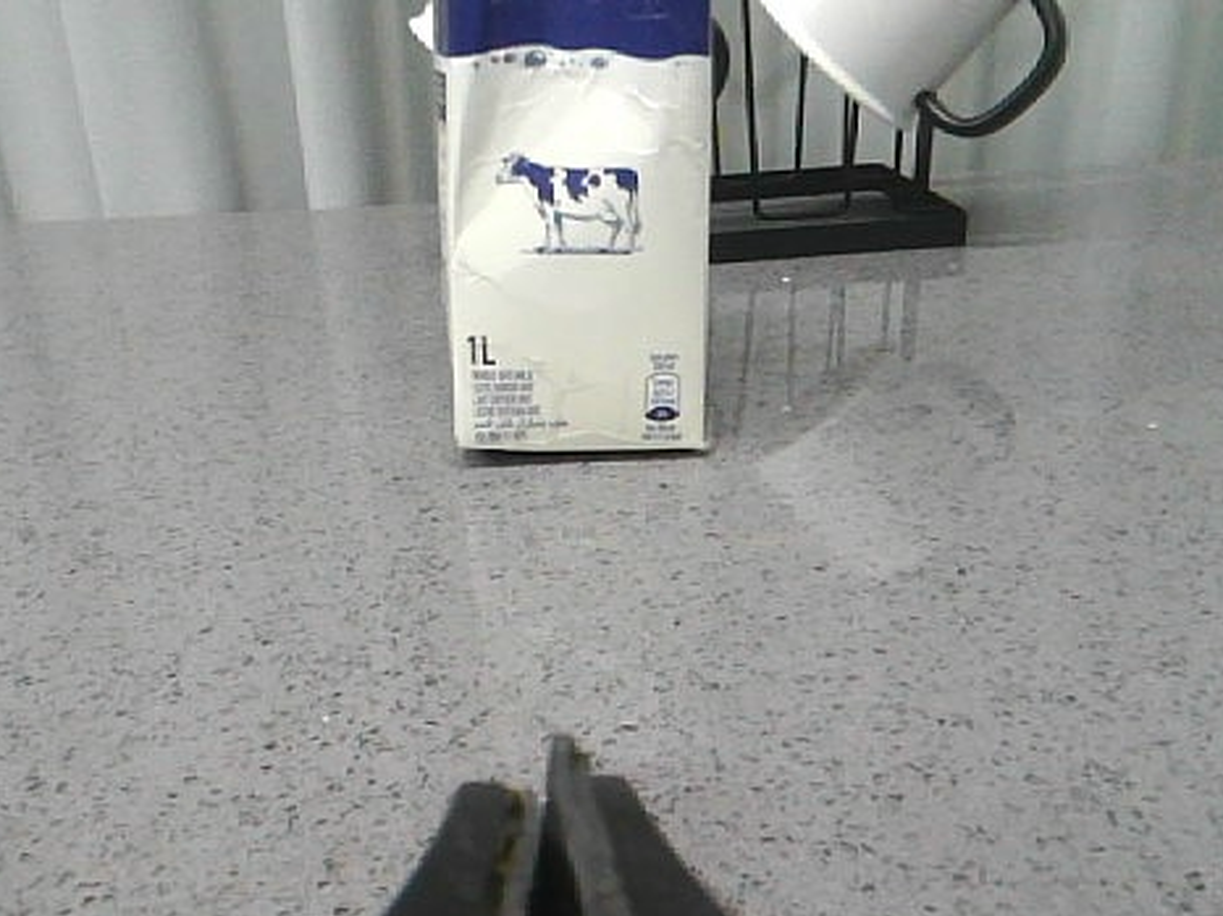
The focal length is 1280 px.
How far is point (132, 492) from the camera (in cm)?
38.8
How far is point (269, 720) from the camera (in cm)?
27.2
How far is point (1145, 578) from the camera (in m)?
0.301
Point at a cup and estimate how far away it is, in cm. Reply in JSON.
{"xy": [891, 51], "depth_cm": 52.5}
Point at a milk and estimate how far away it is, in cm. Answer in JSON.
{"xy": [576, 103], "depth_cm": 33.9}
